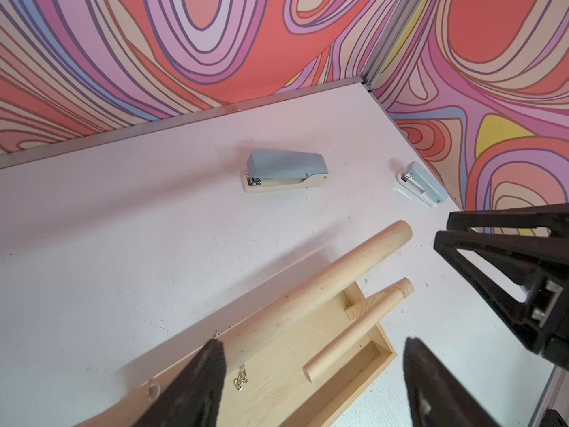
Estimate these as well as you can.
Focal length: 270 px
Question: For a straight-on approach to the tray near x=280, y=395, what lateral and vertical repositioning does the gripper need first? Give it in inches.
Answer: 1.6 inches left; 10.8 inches down.

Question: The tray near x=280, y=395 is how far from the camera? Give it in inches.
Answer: Approx. 13.6 inches.

